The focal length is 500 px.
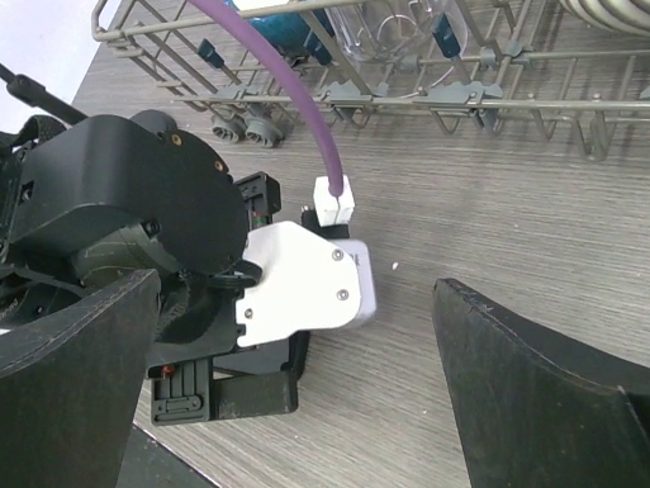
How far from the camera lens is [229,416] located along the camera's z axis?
280 millimetres

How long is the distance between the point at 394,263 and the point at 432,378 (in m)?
0.081

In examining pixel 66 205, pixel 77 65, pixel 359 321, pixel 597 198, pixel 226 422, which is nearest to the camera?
pixel 66 205

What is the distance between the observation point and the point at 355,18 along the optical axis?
0.284 metres

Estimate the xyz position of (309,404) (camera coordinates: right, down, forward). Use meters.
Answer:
(-0.011, 0.110, 0.343)

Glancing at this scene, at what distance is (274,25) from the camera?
1.129ft

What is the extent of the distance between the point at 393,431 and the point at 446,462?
36 mm

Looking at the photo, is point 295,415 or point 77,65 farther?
point 77,65

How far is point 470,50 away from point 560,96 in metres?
0.068

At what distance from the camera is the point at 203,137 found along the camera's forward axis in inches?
19.96

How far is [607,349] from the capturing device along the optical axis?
0.266 metres

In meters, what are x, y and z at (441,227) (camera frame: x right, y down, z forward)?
(0.078, -0.011, 0.336)

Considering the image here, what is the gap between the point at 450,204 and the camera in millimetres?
339

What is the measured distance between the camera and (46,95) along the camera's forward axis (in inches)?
17.63

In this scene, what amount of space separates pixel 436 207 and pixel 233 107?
182 mm

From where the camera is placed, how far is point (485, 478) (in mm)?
110

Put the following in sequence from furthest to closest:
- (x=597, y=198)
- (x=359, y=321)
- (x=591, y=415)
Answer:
(x=597, y=198) → (x=359, y=321) → (x=591, y=415)

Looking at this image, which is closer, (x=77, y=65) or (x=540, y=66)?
(x=540, y=66)

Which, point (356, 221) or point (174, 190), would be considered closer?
point (174, 190)

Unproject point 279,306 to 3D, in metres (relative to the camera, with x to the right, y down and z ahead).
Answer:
(-0.023, 0.031, 0.248)

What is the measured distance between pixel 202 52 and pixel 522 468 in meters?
0.328

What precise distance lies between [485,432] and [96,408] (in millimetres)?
85

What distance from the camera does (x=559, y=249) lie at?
0.963ft
